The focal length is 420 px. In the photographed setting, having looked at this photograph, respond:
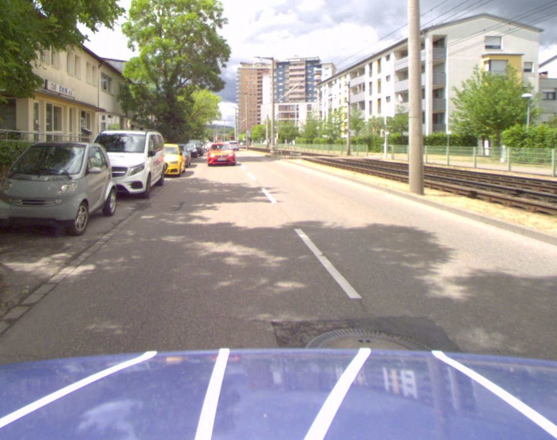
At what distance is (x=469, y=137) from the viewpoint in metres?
41.8

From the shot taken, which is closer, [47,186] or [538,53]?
[47,186]

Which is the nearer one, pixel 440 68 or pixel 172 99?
pixel 172 99

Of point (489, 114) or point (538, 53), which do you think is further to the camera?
point (538, 53)

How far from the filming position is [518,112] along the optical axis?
27484 mm

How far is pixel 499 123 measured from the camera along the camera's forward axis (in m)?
28.1

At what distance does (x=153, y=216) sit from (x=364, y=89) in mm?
62627

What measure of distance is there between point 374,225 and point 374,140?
43.6m

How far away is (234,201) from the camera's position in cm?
1125

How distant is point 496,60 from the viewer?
44811 millimetres

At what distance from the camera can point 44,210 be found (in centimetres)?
618

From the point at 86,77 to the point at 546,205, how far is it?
22311 millimetres

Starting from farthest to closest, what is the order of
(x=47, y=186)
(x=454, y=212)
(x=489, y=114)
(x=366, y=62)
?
(x=366, y=62) > (x=489, y=114) > (x=454, y=212) > (x=47, y=186)

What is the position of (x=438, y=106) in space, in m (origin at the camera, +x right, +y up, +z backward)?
(16.93, 12.37, -45.80)

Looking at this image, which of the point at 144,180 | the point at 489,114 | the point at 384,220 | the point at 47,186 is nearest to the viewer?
the point at 47,186

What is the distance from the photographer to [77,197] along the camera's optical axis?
6.56 meters

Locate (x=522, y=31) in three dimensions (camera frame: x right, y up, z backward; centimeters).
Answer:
(2589, 2036, -4542)

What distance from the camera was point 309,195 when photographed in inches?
501

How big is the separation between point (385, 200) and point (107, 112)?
2352cm

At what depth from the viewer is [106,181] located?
809 cm

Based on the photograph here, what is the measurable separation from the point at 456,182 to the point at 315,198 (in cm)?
883

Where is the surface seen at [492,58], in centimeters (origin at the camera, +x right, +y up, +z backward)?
(2214, 1707, -4444)

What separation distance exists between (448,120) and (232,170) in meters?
32.7
